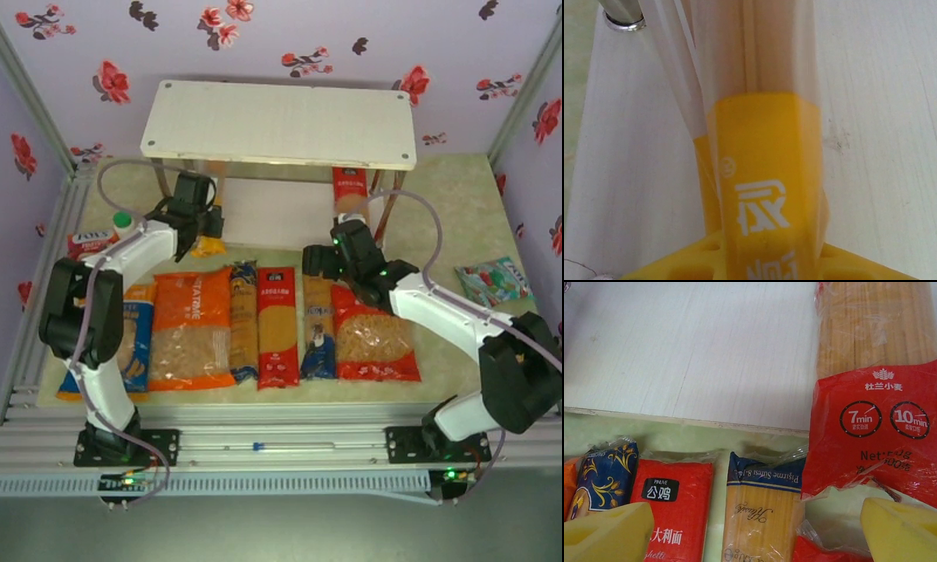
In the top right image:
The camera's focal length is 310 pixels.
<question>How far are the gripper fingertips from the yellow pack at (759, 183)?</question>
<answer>That's about 4.7 cm.</answer>
